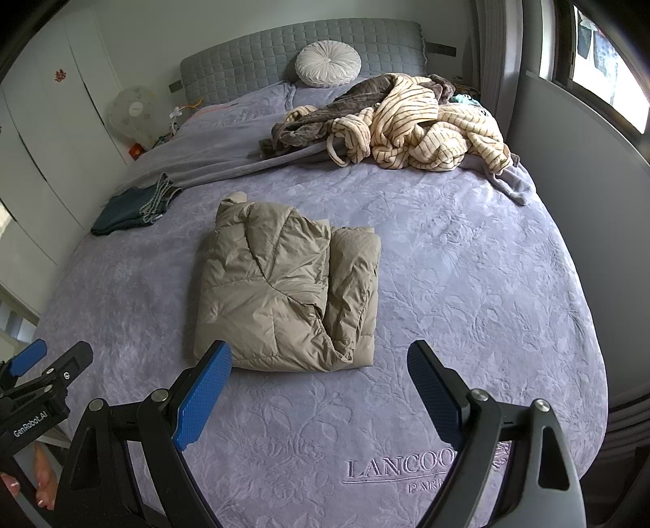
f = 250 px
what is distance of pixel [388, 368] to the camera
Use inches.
13.7 inches
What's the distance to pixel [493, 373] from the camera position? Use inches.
12.3 inches
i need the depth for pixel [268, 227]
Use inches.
15.2 inches
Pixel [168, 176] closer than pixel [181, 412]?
No
